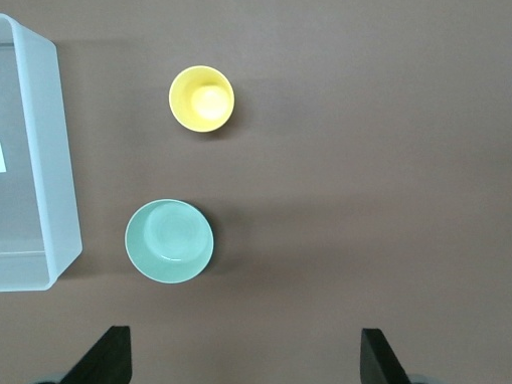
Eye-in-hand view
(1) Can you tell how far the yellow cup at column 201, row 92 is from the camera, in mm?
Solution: Roughly 532mm.
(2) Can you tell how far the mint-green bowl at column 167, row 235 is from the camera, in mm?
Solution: Roughly 577mm.
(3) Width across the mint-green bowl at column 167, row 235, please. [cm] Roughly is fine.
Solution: Around 12cm across.
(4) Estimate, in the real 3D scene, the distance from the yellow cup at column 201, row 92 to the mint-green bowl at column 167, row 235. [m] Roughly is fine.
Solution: Roughly 0.21m in a straight line.
